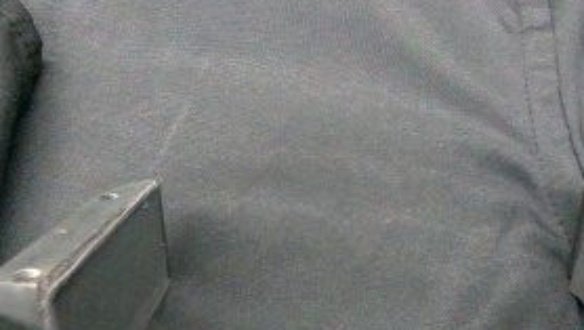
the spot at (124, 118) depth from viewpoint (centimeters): 15.3
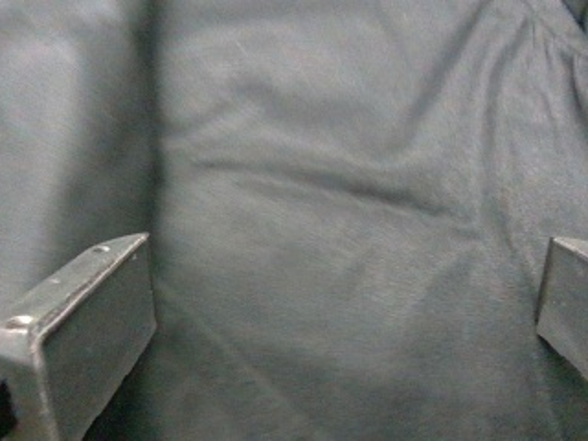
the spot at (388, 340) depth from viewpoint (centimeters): 8.5
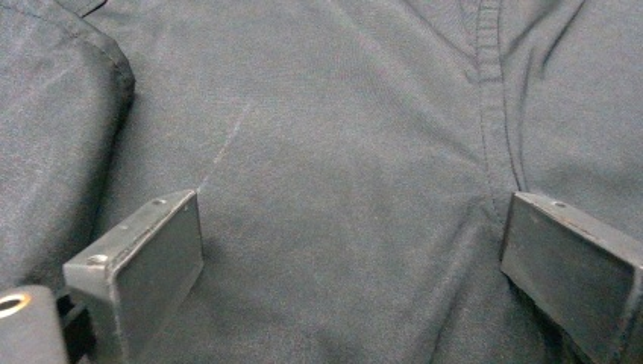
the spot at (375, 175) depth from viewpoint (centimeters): 12.9
